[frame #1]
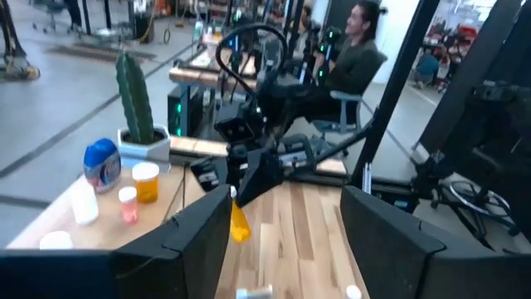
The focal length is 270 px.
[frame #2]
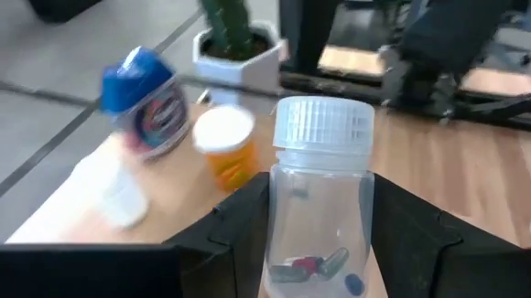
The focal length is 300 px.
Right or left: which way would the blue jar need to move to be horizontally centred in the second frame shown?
right
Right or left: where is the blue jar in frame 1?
left
